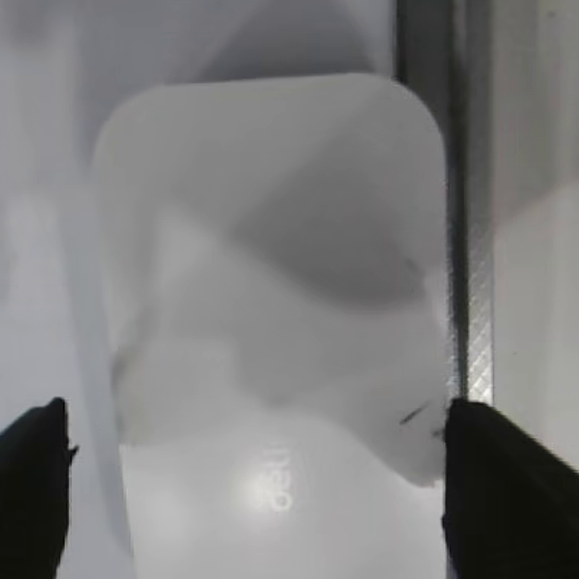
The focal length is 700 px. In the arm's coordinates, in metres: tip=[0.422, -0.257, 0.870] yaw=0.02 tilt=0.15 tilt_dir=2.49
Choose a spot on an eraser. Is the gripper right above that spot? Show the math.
Eraser: at (279, 371)
Where the gripper would land: (258, 412)
Gap right in the image ≈ 0.004 m
Gap up in the image ≈ 0.009 m
Image right, in the arm's axes = (cos(yaw), sin(yaw)) = (cos(0.02), sin(0.02)) = (1.000, 0.020)
Image up, in the arm's axes = (-sin(yaw), cos(yaw)) = (-0.020, 1.000)
Move = gap right · image right + gap up · image up = 0.004 · (1.000, 0.020) + 0.009 · (-0.020, 1.000) = (0.004, 0.009) m
Target = tip + move = (0.422, -0.257) + (0.004, 0.009) = (0.426, -0.248) m
Distance to move = √(0.004² + 0.009²) = 0.010 m
Lined up (within 0.02 m)? 0.010 < 0.02, so yes
